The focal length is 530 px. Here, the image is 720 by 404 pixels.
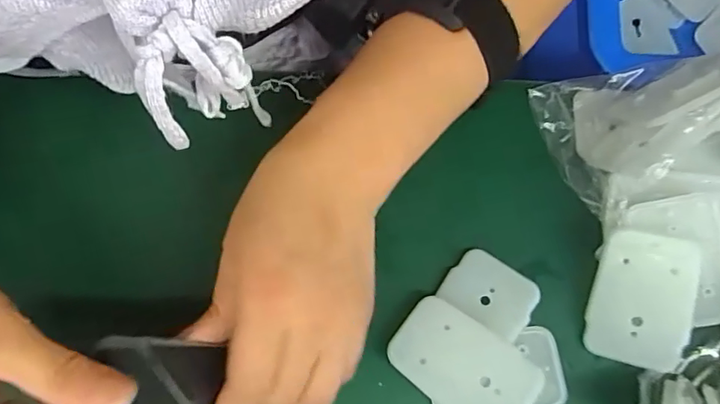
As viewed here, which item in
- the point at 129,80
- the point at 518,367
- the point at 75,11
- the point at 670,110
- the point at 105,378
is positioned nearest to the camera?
the point at 75,11

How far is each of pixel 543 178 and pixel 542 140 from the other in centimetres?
2.2

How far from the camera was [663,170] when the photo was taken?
0.884 feet

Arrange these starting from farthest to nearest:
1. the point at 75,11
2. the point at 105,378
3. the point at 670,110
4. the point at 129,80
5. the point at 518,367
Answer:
the point at 670,110
the point at 518,367
the point at 129,80
the point at 105,378
the point at 75,11

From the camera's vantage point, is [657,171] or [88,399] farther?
[657,171]

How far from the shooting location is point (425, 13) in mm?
241

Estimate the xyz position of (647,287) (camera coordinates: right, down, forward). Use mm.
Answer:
(142, 43, 273)

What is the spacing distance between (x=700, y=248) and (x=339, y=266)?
18.0 centimetres

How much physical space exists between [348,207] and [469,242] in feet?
0.311

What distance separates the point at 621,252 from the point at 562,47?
0.151m

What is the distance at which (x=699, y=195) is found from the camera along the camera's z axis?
0.271 m

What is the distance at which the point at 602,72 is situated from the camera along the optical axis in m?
0.314

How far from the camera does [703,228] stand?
0.886 ft

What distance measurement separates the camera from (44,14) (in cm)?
17.1

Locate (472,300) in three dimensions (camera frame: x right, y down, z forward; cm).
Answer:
(5.8, 5.1, 27.8)

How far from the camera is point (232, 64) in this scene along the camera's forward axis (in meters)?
0.181

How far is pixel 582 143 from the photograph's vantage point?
0.312m

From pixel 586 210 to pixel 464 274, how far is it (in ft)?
0.256

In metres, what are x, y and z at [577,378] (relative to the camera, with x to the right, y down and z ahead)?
(0.111, 0.090, 0.278)

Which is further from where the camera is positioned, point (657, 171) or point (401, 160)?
point (657, 171)

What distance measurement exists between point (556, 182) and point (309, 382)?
180 mm

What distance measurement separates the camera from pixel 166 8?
0.166 meters

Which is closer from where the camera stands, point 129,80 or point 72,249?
point 129,80
